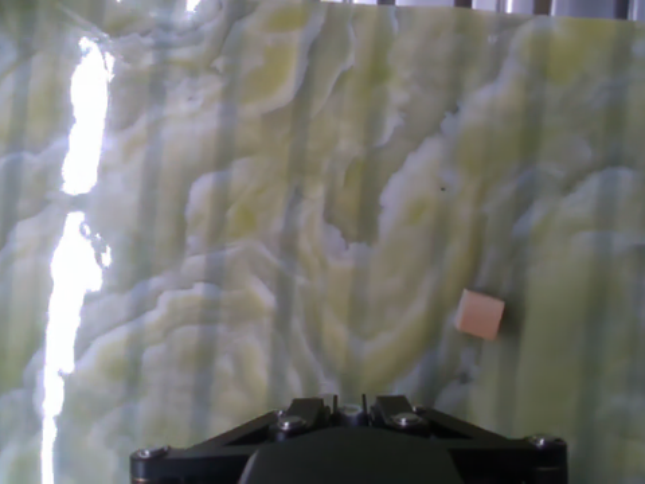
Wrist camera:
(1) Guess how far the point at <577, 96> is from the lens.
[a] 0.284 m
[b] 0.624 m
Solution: a
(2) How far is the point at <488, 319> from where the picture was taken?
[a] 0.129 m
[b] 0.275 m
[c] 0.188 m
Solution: b
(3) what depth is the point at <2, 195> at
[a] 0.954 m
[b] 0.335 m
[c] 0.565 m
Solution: b
